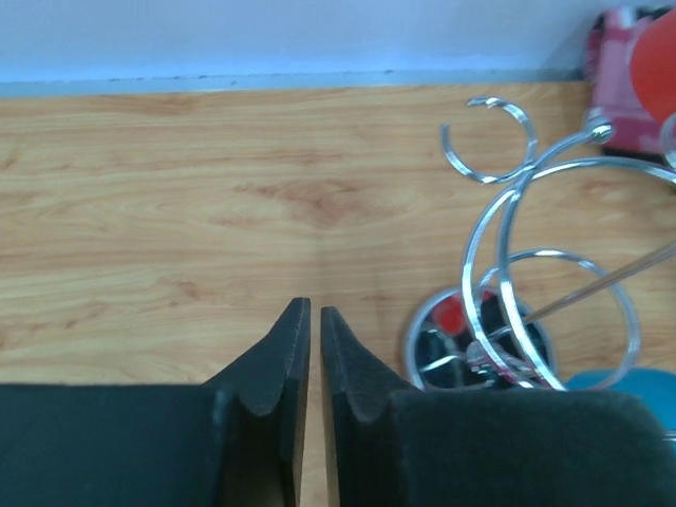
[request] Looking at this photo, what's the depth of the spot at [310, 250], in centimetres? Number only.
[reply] 46.5
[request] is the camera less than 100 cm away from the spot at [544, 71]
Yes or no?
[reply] Yes.
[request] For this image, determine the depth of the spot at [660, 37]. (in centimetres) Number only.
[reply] 30.3
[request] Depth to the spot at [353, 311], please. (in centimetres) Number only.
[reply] 44.7
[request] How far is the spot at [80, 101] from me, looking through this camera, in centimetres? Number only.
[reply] 50.0
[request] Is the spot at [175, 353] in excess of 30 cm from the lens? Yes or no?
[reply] Yes.
